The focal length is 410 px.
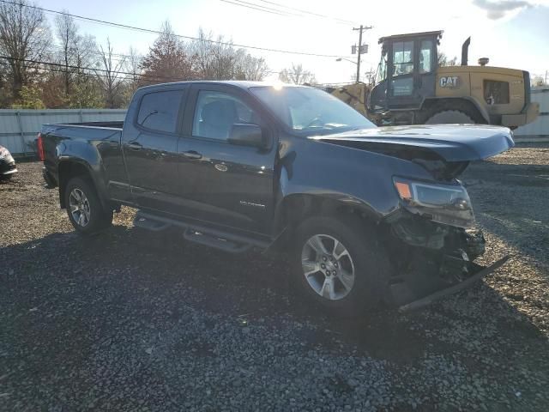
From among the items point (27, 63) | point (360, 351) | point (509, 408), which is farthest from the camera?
point (27, 63)

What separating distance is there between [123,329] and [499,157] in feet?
45.0

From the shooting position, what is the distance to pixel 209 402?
2496 mm

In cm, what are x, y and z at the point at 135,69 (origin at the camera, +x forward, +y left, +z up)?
(4575, 1573, 1543)

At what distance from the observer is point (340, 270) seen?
3404 mm

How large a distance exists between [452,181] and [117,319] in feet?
9.90

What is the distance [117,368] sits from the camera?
9.37ft

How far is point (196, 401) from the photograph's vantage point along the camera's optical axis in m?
2.51

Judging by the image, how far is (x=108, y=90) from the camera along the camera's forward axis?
46.9m

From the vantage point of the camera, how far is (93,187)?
5828 mm

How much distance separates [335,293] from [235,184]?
4.70 feet

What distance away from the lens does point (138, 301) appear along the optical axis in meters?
3.87

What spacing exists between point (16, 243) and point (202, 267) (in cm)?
302

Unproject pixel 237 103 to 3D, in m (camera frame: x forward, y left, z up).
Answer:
(4.15, 0.38, 1.05)

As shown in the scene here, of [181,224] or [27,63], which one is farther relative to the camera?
[27,63]

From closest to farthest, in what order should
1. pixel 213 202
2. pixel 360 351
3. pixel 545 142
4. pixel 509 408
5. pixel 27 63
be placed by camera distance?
pixel 509 408
pixel 360 351
pixel 213 202
pixel 545 142
pixel 27 63

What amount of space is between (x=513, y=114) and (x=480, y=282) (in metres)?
10.5

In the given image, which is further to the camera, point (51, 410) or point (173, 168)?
point (173, 168)

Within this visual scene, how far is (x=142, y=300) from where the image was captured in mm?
3885

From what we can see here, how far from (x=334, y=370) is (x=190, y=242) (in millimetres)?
3303

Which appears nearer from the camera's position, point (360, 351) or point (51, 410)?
point (51, 410)

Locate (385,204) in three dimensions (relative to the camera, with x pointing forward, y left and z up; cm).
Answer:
(306, -84, 1)

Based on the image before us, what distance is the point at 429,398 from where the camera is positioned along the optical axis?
249 centimetres
